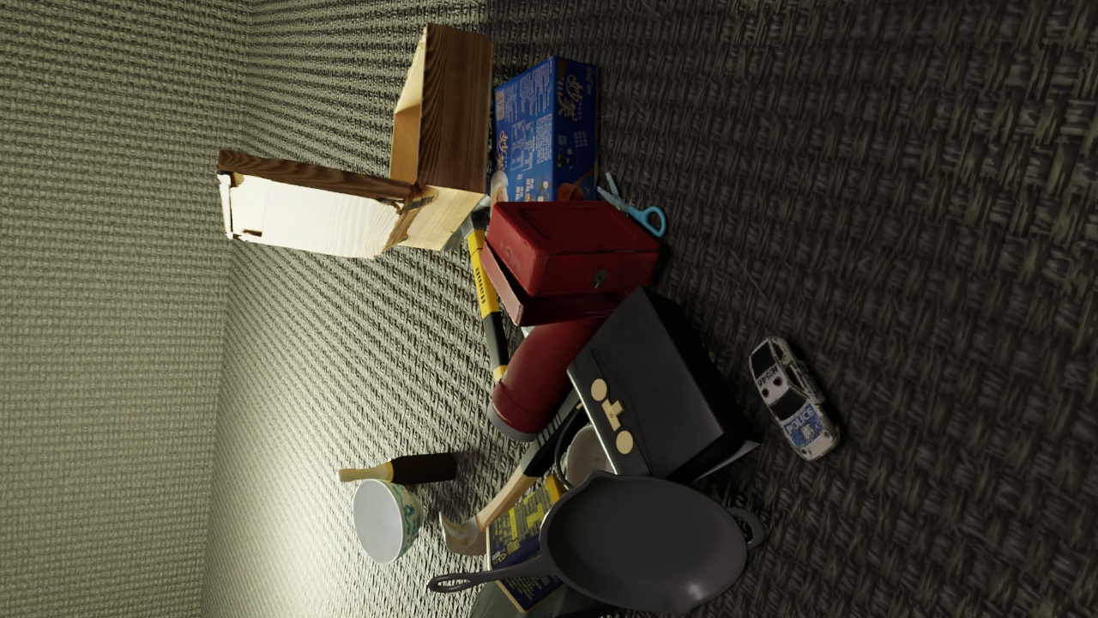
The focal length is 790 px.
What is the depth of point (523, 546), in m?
0.853
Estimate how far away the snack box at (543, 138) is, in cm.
99.4
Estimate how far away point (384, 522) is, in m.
1.302
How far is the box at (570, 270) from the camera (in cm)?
84.9
